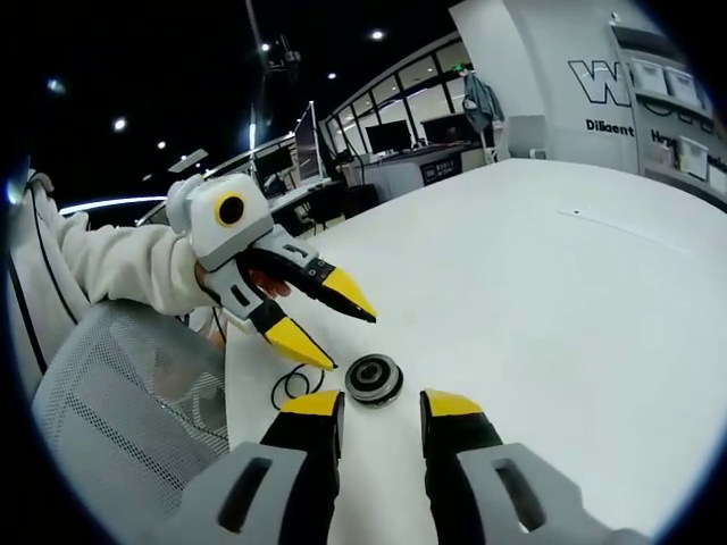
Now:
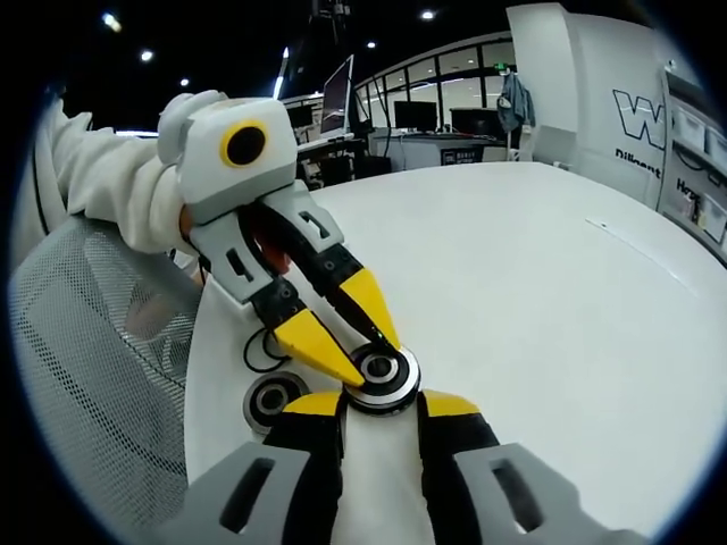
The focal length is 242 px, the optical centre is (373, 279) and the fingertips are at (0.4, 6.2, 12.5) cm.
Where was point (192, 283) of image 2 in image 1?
[211, 344]
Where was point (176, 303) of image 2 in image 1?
[202, 364]
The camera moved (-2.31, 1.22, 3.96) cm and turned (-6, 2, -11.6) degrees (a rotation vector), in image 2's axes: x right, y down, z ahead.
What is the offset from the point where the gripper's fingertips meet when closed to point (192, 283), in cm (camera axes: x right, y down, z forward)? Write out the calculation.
Same point in image 1: (211, 344)
Lens distortion: too large to triangulate
Depth by eye ≈ 24.2 cm
Right of the camera ≈ -22.9 cm
Down from the camera ≈ 0.5 cm
Offset = (right, down, depth) - fingertips = (-22.9, 0.5, 24.2) - (0.4, 6.2, 12.5) = (-23.3, -5.7, 11.7) cm
Between the fingers? no
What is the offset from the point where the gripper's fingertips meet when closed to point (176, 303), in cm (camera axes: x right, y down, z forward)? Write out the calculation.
Same point in image 1: (202, 364)
Lens distortion: too large to triangulate
Depth by eye ≈ 20.9 cm
Right of the camera ≈ -22.8 cm
Down from the camera ≈ 2.8 cm
Offset = (right, down, depth) - fingertips = (-22.8, 2.8, 20.9) - (0.4, 6.2, 12.5) = (-23.2, -3.4, 8.4) cm
Between the fingers? no
